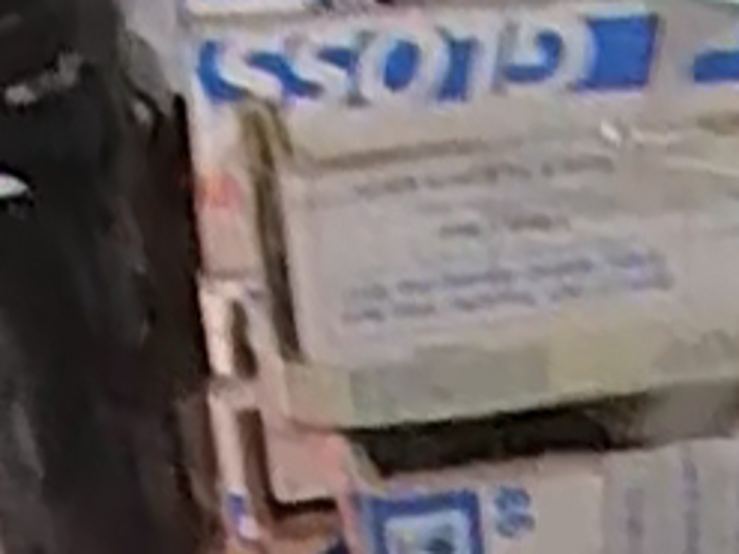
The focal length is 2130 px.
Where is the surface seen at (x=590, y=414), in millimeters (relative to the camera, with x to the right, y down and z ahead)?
(54, 34, 521)

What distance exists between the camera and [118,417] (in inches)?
33.22

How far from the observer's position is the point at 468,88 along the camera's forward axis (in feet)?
1.785

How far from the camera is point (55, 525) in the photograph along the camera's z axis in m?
0.860

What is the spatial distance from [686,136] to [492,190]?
0.047m

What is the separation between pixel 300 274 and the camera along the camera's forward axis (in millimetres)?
497

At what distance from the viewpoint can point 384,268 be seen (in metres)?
0.496

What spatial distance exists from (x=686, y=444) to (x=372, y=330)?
0.082m

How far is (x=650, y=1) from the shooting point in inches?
20.68

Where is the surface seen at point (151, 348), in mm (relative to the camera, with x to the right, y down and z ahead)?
(-84, 28, 835)

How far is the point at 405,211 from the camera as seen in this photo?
0.486m

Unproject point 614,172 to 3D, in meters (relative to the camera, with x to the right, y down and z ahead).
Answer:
(0.055, -0.024, 0.480)

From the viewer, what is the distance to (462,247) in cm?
49.0

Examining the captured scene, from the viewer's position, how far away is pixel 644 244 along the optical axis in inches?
19.26
